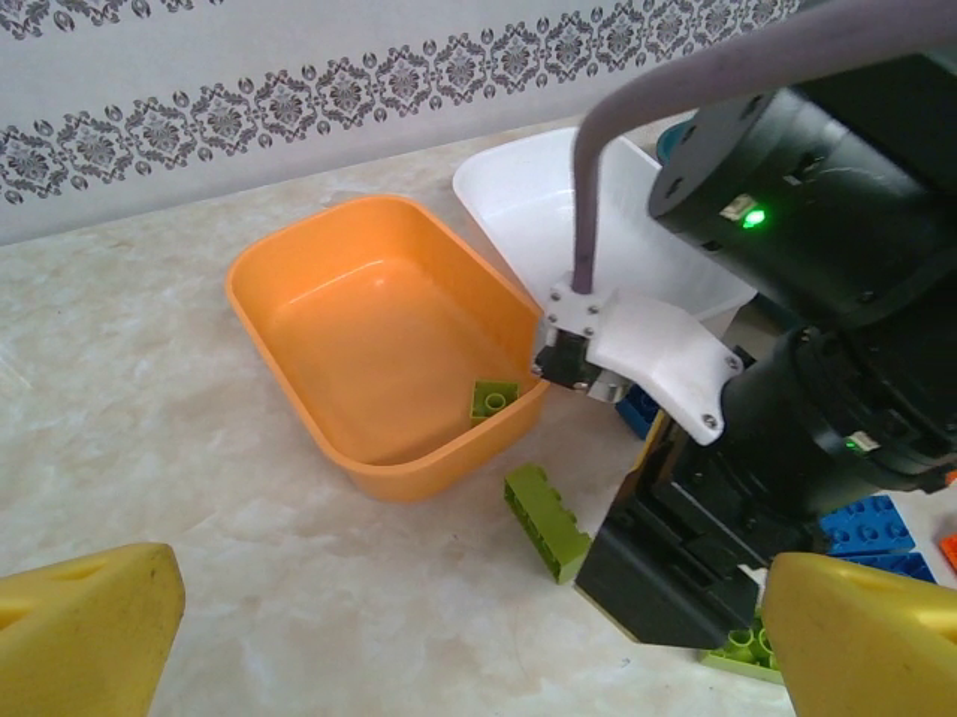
- How much approach distance remains between the fingertips and the green lego @ (x=562, y=545) in metres? Just the number.
= 0.177
- quick check: the green lego @ (x=562, y=545) left or right of the tool tip
= right
- find the forward offset of the orange plastic tub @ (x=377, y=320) from the fingertips along the gripper's axis
I need it in metres. Just the number.
= 0.369
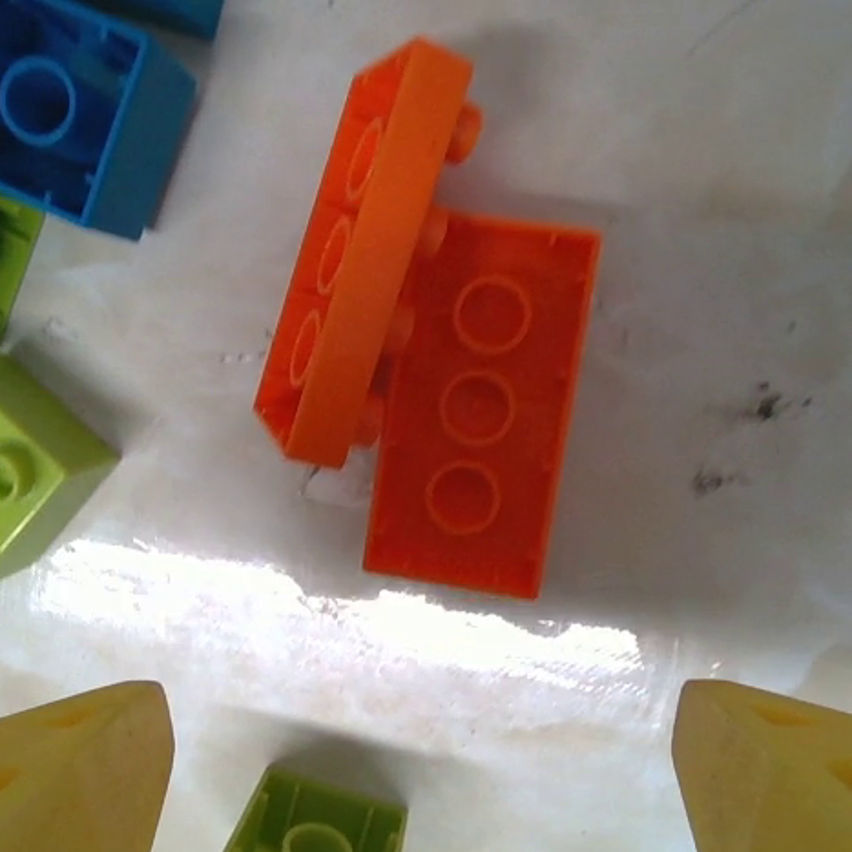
- How much approach distance remains between the fingertips and the lime green brick @ (x=301, y=829) in metres? Just the number.
= 0.022
- quick check: the lime green brick @ (x=301, y=829) left or right of the tool tip
= left
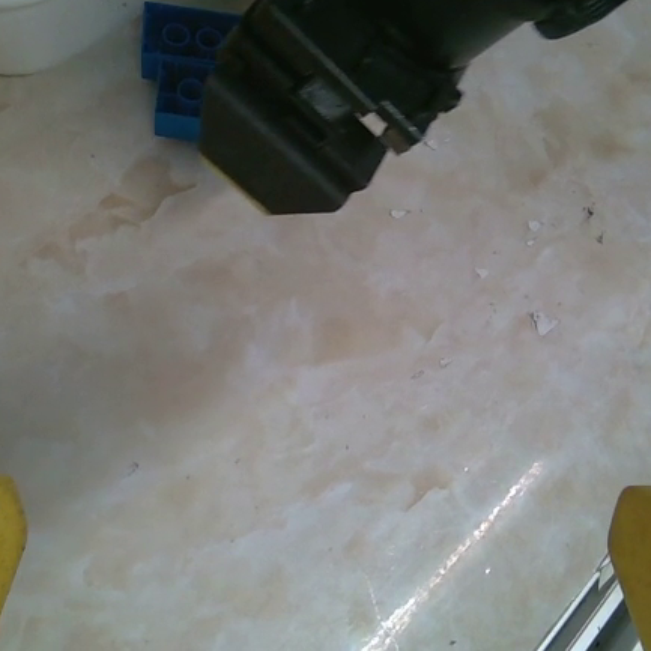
- How much approach distance remains between the fingertips and the white tub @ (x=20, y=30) in metres? Just the number.
= 0.196
- quick check: the white tub left or right of the tool tip
= left
